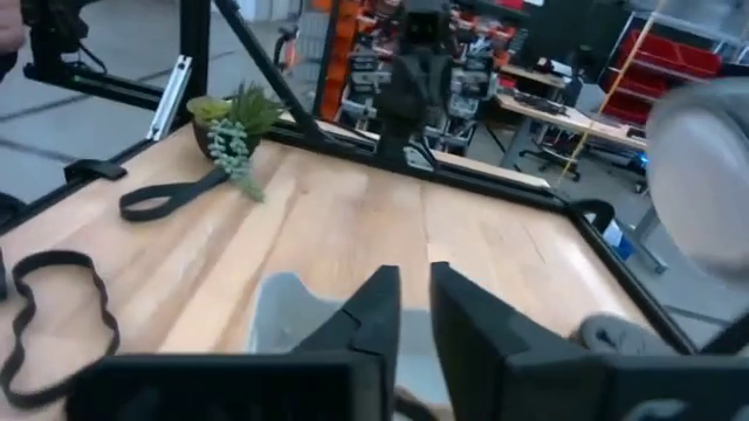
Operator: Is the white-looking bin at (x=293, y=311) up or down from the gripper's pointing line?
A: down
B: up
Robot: A: down
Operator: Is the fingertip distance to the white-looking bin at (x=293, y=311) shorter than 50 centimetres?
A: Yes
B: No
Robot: A: Yes
